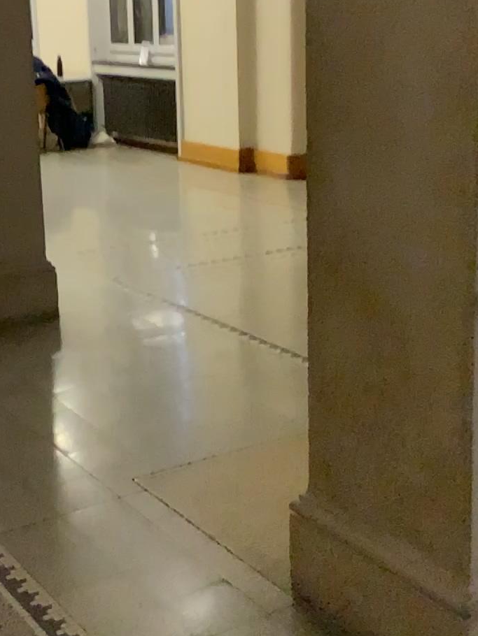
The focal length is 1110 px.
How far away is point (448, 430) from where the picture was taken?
2343 mm

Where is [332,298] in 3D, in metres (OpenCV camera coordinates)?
(0.21, -0.04, 2.54)

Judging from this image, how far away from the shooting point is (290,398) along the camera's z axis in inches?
169

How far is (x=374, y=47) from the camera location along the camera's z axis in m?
2.25

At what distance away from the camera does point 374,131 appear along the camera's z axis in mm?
2306

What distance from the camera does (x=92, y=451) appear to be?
3.75 m

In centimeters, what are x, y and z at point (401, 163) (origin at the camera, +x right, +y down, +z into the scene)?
(33, -32, 227)

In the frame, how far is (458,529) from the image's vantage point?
237 centimetres

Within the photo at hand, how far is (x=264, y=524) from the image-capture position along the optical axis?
325 cm

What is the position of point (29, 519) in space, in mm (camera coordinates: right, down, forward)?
(-614, 586, 3287)

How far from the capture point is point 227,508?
11.0ft

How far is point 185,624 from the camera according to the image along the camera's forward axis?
2737 millimetres
